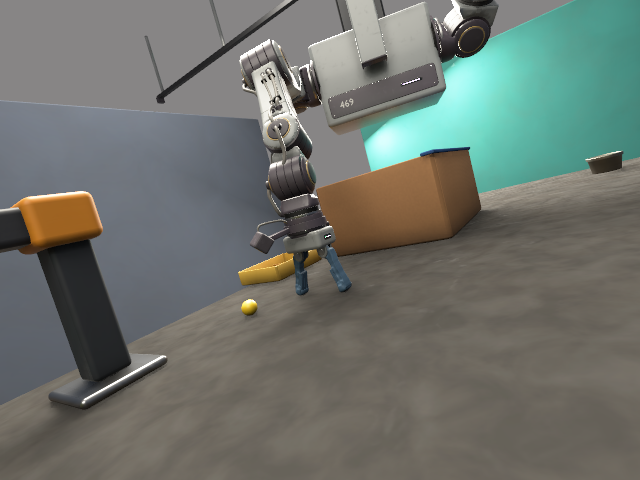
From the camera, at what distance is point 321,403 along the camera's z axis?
0.838ft

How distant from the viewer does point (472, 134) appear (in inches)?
92.20

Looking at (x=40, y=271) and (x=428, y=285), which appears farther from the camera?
(x=40, y=271)

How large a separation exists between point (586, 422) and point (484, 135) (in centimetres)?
245.8

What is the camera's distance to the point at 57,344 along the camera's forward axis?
184.2 centimetres

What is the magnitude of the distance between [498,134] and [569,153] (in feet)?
1.349

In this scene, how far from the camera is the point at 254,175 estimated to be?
324.3cm

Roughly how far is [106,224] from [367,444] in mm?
2355

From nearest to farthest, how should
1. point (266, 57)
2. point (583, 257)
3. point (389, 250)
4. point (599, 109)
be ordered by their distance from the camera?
point (583, 257) < point (266, 57) < point (389, 250) < point (599, 109)

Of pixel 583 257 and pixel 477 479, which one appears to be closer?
pixel 477 479

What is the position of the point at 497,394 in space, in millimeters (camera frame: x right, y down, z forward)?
(108, 94, 213)

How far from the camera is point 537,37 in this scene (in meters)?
2.043

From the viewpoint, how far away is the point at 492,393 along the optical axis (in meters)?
0.215

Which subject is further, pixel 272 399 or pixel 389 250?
pixel 389 250

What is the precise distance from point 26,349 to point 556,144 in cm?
311.0

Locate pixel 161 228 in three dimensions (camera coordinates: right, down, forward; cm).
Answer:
(-109.3, -7.9, 241.8)

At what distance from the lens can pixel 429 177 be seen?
0.715 metres

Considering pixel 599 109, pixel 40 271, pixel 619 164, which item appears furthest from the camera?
pixel 599 109

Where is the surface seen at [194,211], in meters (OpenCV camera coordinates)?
(-0.950, -0.216, 2.656)

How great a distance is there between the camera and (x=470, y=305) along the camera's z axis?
14.08 inches

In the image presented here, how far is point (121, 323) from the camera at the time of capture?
83.12 inches

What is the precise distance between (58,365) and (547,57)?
3197 mm

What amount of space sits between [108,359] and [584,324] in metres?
0.472
